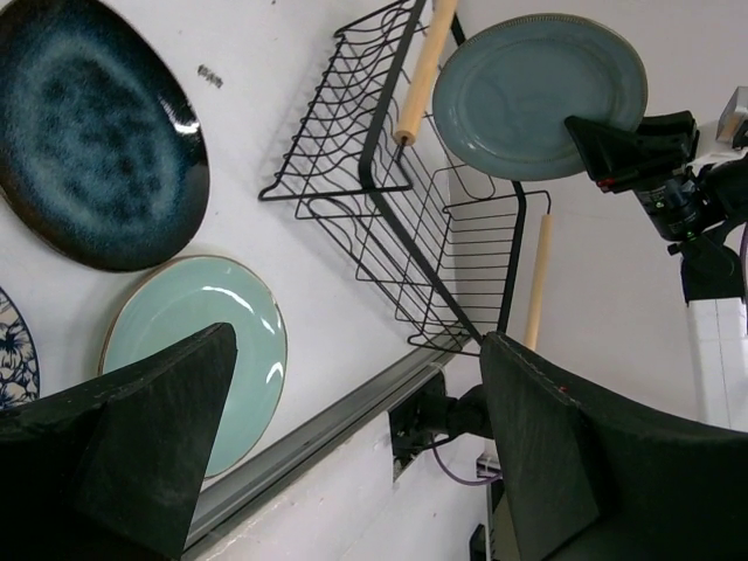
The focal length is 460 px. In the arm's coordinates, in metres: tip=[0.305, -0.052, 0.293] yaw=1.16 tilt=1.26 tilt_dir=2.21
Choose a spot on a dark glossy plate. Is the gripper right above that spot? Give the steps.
Dark glossy plate: pixel (105, 175)
Spot straight below the gripper: (26, 328)
Offset right in the picture ≈ 0.049 m
Offset up in the picture ≈ 0.116 m
Picture right, in the arm's axes = (cos(yaw), sin(yaw)) = (cos(1.16), sin(1.16)) = (0.399, 0.917)
Picture up, in the arm's axes = (-sin(yaw), cos(yaw)) = (-0.917, 0.399)
Move = offset right × picture right + offset up × picture up = 0.049 × (0.399, 0.917) + 0.116 × (-0.917, 0.399) = (-0.087, 0.091) m
Target = tip + move = (0.305, -0.052) + (-0.087, 0.091) = (0.218, 0.039) m
Length of the move = √((-0.087)² + 0.091²) = 0.126 m
Lined up (within 0.02 m)? 0.126 ≥ 0.02, so no
